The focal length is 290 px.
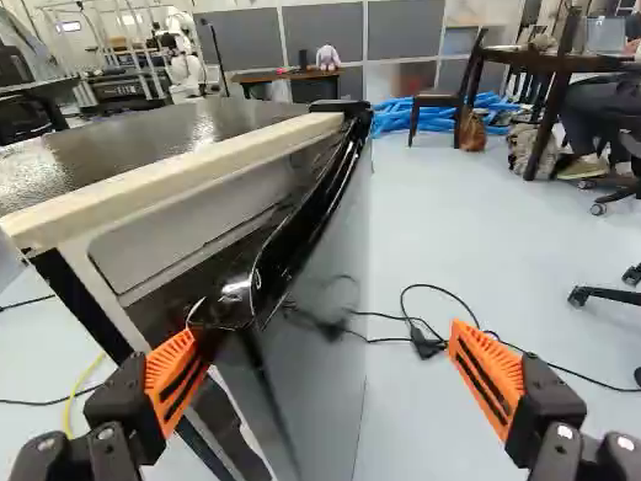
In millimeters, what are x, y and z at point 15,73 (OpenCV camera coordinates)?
(-2089, -1144, 2109)

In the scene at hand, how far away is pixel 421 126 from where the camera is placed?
338.0cm

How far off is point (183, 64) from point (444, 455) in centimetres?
308.8

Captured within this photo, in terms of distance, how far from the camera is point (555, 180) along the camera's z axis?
6.963 ft

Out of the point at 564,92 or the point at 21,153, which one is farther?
the point at 564,92

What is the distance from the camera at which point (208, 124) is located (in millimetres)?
472

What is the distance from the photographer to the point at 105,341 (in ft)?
0.961

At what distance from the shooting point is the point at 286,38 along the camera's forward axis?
3.164 metres

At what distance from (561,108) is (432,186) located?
0.924m

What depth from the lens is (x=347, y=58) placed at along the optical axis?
3.340 m

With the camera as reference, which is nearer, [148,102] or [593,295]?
[593,295]

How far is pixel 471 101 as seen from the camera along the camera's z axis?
9.245 feet

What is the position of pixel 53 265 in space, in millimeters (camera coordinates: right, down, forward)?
(-221, 21, 249)

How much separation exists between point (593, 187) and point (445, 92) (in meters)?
1.855

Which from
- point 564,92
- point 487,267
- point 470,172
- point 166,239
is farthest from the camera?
point 470,172

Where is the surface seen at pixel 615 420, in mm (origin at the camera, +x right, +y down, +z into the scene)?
(863, 523, 747)

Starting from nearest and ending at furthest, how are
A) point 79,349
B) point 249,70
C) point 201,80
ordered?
point 79,349
point 201,80
point 249,70

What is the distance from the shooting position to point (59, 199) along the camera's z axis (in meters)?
0.265

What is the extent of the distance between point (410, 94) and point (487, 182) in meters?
1.972

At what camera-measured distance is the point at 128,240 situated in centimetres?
35.8

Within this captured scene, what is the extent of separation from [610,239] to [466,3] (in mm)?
3094

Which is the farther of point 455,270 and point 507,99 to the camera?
point 507,99

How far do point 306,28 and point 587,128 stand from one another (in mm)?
2671
